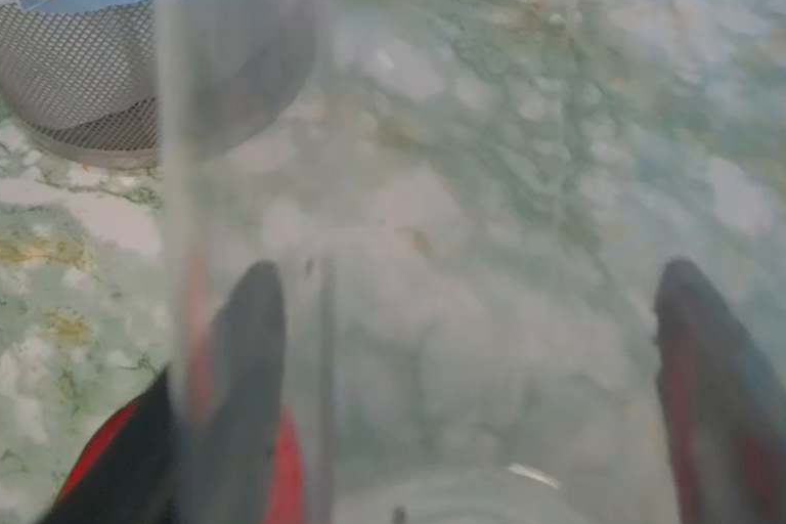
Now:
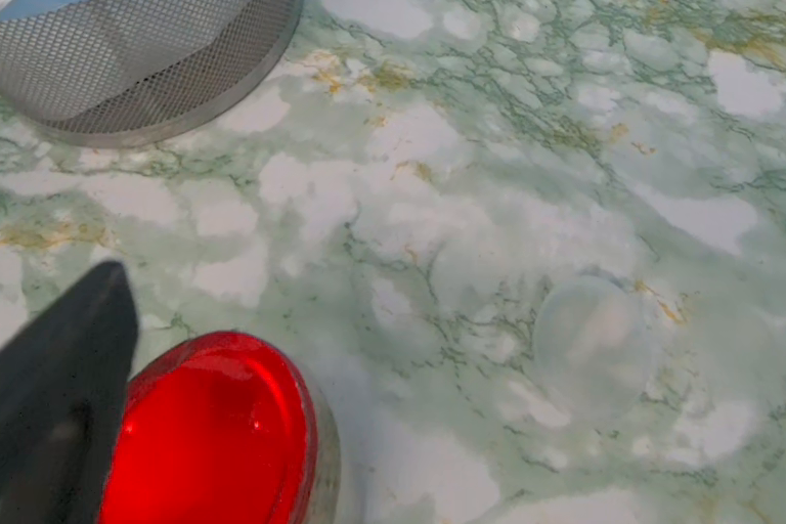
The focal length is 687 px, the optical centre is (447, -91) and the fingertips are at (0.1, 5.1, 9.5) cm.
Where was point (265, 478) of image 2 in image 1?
out of view
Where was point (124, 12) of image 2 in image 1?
[148, 27]
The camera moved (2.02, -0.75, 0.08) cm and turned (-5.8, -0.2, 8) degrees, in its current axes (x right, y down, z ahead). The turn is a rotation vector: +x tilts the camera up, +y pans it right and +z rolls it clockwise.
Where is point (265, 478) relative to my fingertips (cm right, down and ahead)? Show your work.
In image 1: out of view, so can't triangulate
Depth by eye ≈ 18.9 cm
Right of the camera ≈ -5.1 cm
Down from the camera ≈ 14.7 cm
Offset = (right, down, depth) - fingertips = (-5.1, 14.7, 18.9) - (0.1, 5.1, 9.5) = (-5.2, 9.6, 9.4) cm
Would the fingertips close on that exact spot? no
